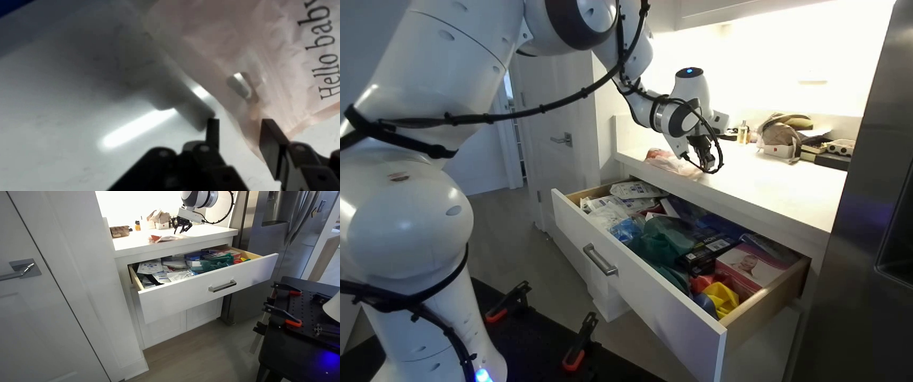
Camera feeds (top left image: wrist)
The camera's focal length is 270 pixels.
1. Can you tell how far the white countertop seen at column 47, row 178 is from the camera?
[A] 149 mm
[B] 72 mm
[C] 34 mm
[D] 17 mm
A
2. Which is farther from the spot the photo was taken from, point column 36, row 60 or point column 60, row 177?
[A] point column 60, row 177
[B] point column 36, row 60
A
3. Is it the case that the pack seen at column 276, row 41 is closer to the camera than point column 104, row 163?
[A] Yes
[B] No
A
